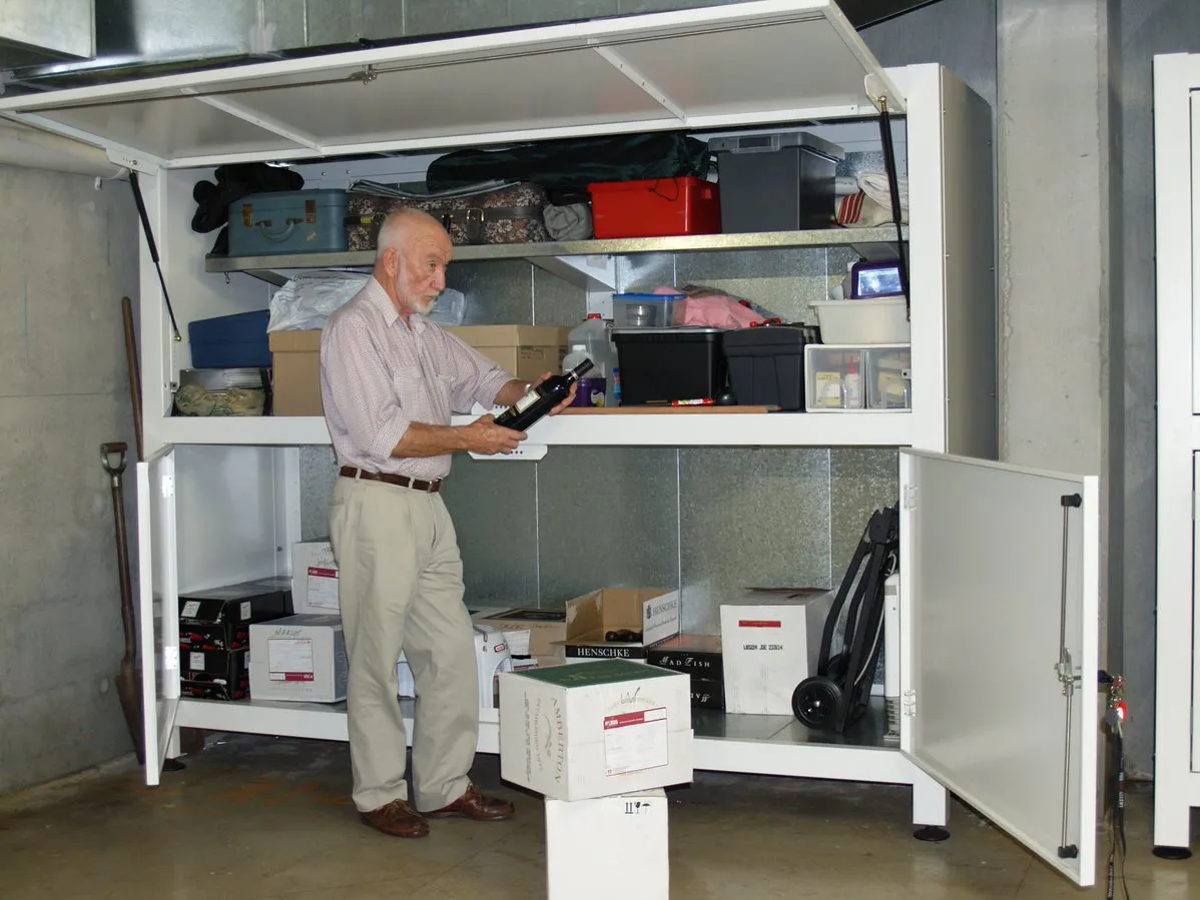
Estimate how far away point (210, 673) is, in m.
4.855
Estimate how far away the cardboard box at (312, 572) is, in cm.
505.5
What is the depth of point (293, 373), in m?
4.664
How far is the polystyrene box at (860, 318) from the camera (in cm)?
394.9
